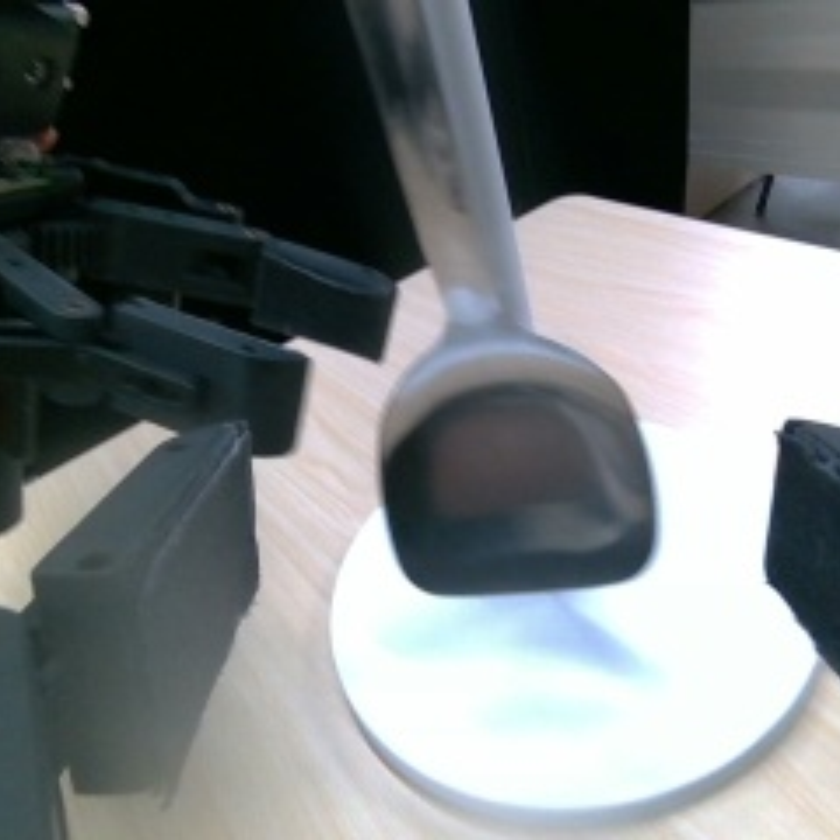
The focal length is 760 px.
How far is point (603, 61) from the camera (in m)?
1.192
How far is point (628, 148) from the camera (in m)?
1.273
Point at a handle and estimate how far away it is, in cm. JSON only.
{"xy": [456, 180], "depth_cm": 21.7}
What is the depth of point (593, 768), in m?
0.259
